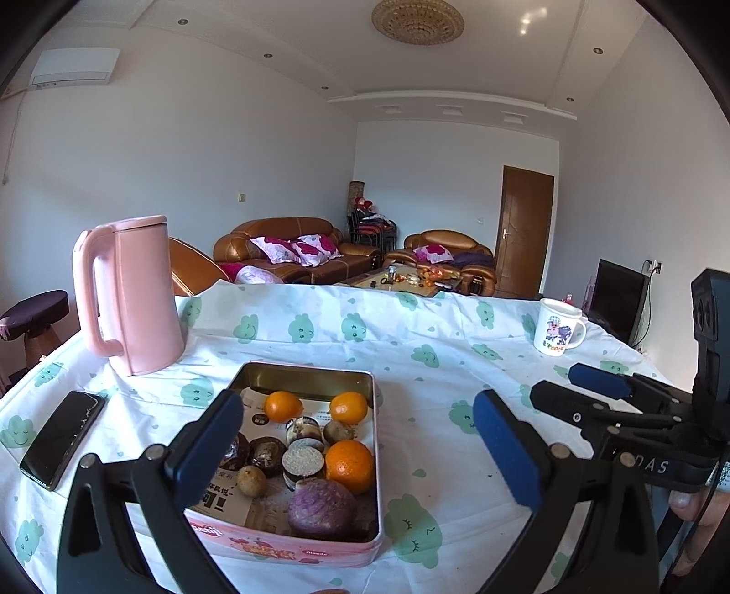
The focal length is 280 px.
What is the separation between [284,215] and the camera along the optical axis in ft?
10.935

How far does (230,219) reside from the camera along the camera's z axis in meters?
2.611

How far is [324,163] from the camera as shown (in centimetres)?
379.2

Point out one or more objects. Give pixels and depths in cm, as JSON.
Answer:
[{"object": "pink tin", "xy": [292, 548], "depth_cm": 12.1}]

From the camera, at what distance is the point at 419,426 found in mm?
287

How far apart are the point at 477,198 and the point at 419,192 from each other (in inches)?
38.04

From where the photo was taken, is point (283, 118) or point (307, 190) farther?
point (307, 190)

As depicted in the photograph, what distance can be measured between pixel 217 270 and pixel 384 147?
421.2 cm

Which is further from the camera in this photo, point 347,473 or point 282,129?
point 282,129

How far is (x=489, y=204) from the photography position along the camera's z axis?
12.516 feet

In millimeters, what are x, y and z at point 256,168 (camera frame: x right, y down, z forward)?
(-1148, -1635, 2727)

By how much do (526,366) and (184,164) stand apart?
9.171 feet

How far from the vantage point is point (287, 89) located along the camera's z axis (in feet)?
8.781

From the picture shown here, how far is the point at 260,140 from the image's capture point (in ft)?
8.624

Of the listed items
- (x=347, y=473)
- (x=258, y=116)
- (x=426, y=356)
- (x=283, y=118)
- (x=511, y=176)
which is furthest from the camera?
(x=511, y=176)

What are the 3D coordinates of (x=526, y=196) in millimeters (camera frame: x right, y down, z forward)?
(2668, -1823, 3526)

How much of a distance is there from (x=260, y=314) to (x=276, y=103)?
135.51 inches

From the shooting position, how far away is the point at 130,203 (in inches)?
61.27
